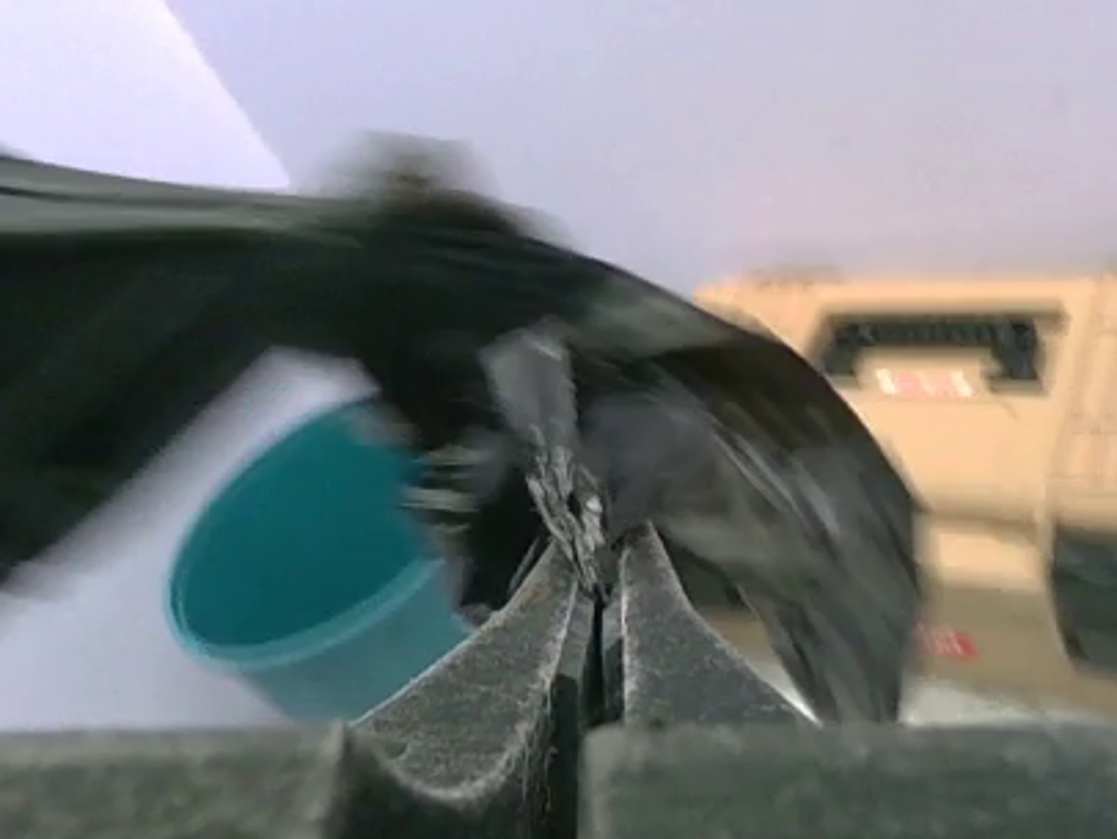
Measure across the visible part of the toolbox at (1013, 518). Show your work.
Physical size ≈ 27.0 cm
Opposite edges: (1013, 279), (1013, 691)
Size in the image = 691 − 279 = 412 px
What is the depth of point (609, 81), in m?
0.774
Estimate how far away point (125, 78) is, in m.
0.839
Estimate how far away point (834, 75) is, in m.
0.704
